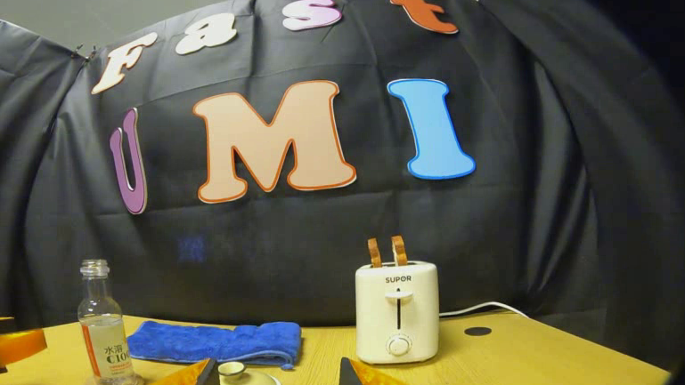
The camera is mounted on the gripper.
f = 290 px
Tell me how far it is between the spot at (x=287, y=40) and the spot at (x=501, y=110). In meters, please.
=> roughly 0.678 metres
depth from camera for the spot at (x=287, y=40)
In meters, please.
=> roughly 0.808 metres
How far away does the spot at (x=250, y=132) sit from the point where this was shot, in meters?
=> roughly 0.698 metres
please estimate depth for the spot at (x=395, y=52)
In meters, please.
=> roughly 0.742 metres
